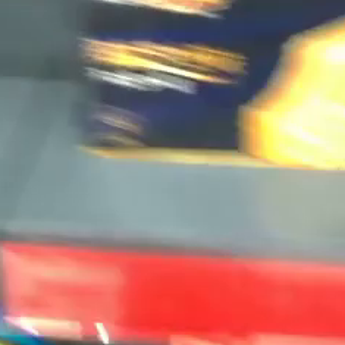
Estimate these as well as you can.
Operator: Estimate depth: the dark box near 257,47. [mm] Roughly is fine.
Robot: 213
Operator: Which is more close to camera, pixel 306,335 or pixel 34,150?
Robot: pixel 306,335
Operator: What depth does the camera see pixel 265,276 at, in mm? Roughly is fine.
Robot: 215
Operator: Depth of pixel 197,225 from the viewer, in mm? Roughly is fine.
Robot: 220
Operator: Pixel 106,288 — depth, in mm? Roughly is fine.
Robot: 219
Operator: how far the dark box near 257,47 from pixel 106,288
[mm] Roughly is fine.
Robot: 128
Operator: Work out how far pixel 269,78 is from the camera's viewpoint. [mm] Roughly is fine.
Robot: 222
